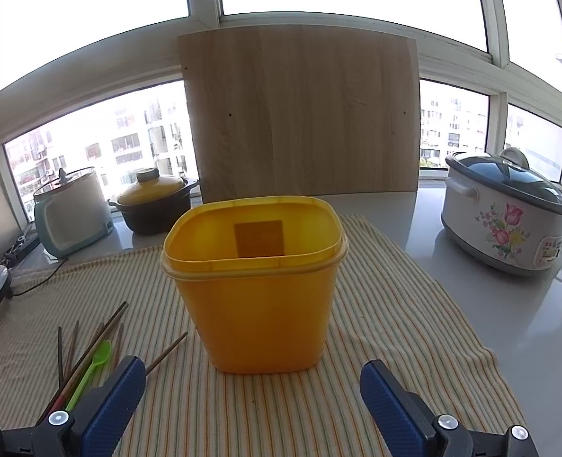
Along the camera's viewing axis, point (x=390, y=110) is 638 millimeters out.
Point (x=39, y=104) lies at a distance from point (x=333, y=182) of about 778 millimeters.
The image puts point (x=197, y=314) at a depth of 217 millimeters.
